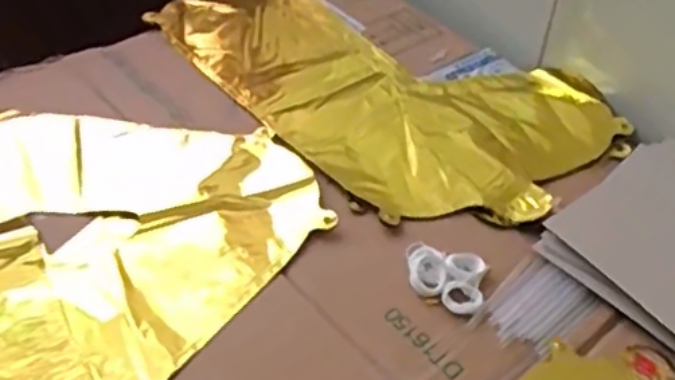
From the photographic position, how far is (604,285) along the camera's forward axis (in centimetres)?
52.4

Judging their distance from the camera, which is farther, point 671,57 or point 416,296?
point 671,57

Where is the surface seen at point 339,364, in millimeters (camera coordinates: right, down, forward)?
(1, 109, 472)

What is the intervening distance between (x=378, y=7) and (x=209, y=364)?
1.448ft

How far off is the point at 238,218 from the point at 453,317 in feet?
0.555

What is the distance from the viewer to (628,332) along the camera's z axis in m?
0.499

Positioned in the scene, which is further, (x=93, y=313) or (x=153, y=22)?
(x=153, y=22)

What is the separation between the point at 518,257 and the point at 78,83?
39.8 centimetres

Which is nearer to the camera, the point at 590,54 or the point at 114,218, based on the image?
the point at 114,218

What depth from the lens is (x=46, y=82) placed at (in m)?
0.684

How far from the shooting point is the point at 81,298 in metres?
0.501

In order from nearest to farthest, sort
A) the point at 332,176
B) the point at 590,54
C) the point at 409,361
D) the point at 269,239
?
the point at 409,361 < the point at 269,239 < the point at 332,176 < the point at 590,54

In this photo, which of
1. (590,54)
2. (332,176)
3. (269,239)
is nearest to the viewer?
(269,239)

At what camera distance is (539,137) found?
2.156ft

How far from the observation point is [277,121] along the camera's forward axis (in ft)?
2.102

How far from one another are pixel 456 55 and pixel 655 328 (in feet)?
1.095

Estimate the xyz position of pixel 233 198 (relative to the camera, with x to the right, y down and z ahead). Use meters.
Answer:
(-0.076, 0.006, 0.565)

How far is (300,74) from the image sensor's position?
70.5 cm

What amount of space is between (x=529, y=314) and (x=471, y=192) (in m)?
0.122

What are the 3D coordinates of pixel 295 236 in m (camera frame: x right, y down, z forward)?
(-0.030, 0.033, 0.540)

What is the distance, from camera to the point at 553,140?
25.70 inches

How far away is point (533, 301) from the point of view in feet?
1.667

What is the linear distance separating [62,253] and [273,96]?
0.232 meters
